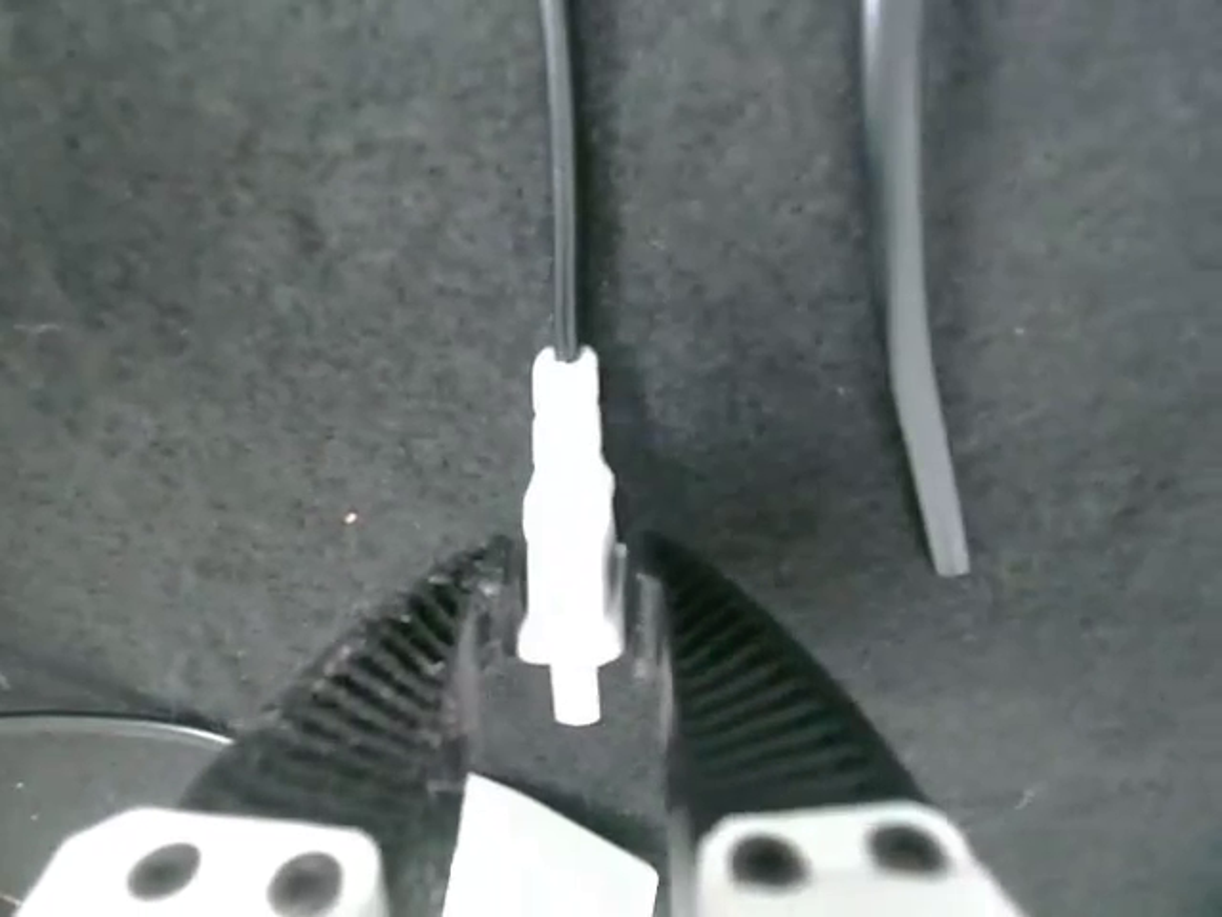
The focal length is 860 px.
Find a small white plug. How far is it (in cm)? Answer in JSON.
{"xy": [569, 631], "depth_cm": 11.7}
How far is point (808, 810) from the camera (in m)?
0.081
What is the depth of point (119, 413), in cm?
12.4
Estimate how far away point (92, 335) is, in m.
0.117
